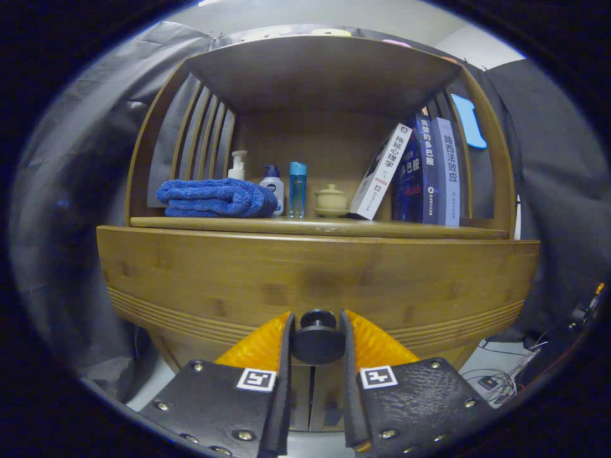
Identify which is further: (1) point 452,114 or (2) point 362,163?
(2) point 362,163

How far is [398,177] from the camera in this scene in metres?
0.468

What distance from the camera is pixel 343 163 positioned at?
0.543m

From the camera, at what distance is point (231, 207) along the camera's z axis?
0.860 feet

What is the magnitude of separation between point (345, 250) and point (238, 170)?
16.09 inches

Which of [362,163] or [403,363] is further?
[362,163]

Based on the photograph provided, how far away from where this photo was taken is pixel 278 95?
43.6 cm

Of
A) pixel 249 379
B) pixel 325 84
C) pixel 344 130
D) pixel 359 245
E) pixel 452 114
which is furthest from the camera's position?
pixel 344 130

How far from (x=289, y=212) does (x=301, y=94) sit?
0.362m

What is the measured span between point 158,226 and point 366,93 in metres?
0.546

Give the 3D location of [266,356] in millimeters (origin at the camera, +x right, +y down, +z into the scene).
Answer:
(-21, 73, 85)

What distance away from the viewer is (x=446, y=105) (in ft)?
0.956

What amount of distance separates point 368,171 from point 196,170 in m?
0.406

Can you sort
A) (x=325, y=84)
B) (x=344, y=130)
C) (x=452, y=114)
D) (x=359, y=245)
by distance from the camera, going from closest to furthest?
(x=359, y=245) → (x=452, y=114) → (x=325, y=84) → (x=344, y=130)

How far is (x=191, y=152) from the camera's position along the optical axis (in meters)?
0.358

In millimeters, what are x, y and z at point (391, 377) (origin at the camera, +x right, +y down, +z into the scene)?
(33, 66, 56)

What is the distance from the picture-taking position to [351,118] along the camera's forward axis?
0.529 meters

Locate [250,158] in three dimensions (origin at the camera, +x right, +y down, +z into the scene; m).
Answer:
(-0.161, -0.237, 0.560)

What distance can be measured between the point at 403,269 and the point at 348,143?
0.483 metres

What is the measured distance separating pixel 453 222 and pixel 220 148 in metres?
0.591

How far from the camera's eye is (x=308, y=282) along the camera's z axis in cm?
18.4

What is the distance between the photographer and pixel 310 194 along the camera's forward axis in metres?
0.553

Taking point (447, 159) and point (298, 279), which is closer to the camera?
point (298, 279)
